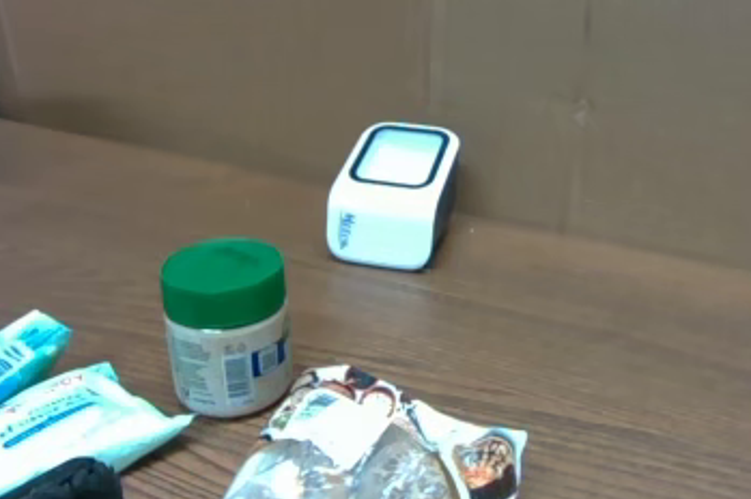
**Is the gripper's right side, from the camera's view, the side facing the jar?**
no

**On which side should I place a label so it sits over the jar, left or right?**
left

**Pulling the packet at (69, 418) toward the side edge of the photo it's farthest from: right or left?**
right

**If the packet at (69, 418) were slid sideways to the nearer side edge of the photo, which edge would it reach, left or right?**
left

